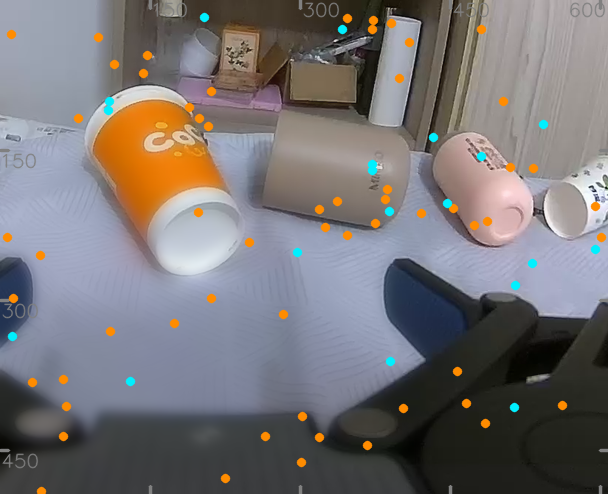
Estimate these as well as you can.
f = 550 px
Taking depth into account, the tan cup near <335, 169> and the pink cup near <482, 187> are 125mm apart.
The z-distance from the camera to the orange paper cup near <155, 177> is 338mm.
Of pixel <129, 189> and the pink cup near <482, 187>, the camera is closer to pixel <129, 189>.
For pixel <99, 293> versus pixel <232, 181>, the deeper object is pixel <232, 181>.
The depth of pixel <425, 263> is 405mm.
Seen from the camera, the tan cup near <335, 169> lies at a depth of 400mm.
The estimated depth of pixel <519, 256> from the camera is 433mm.
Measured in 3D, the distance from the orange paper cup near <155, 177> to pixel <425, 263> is 205mm.
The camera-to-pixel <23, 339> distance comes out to 267mm.
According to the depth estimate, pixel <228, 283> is 350mm from the camera.
